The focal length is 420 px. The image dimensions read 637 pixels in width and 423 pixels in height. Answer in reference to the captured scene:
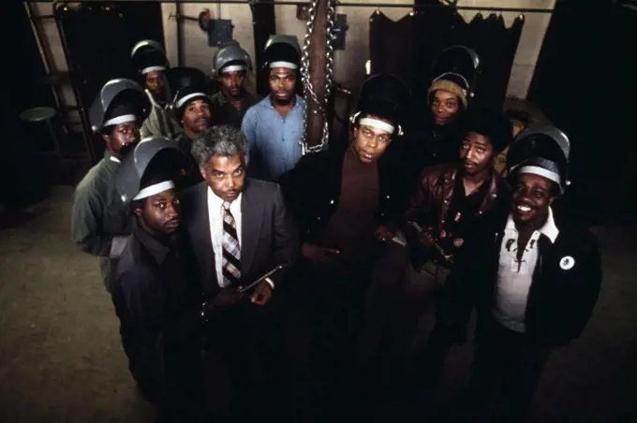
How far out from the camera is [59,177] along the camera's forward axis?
288 inches

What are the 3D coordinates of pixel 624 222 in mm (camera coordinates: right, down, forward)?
(4677, 165, 6477)

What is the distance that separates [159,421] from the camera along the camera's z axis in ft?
11.8

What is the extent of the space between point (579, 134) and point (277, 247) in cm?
587

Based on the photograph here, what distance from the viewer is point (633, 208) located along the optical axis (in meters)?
6.40

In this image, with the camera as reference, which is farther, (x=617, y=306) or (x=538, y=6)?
(x=538, y=6)

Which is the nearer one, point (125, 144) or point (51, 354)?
point (125, 144)

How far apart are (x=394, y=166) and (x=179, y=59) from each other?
5877 mm

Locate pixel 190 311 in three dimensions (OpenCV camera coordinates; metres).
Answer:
(-0.94, 0.74, 3.12)

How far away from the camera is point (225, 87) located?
16.7ft

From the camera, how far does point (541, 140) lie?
299 cm

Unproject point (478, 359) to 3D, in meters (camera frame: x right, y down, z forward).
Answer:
(1.38, 1.28, 3.65)

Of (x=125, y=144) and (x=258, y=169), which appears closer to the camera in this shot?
(x=125, y=144)

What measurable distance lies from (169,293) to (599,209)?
646 centimetres

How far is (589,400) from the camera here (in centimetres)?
407

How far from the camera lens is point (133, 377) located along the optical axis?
4043 mm

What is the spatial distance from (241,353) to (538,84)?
735 centimetres

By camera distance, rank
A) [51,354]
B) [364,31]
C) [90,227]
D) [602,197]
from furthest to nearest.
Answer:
1. [364,31]
2. [602,197]
3. [51,354]
4. [90,227]

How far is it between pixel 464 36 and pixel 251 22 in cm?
377

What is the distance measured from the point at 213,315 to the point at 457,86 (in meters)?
3.33

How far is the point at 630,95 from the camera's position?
5.77m

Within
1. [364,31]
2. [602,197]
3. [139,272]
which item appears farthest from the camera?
[364,31]

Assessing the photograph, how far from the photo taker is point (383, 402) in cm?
396
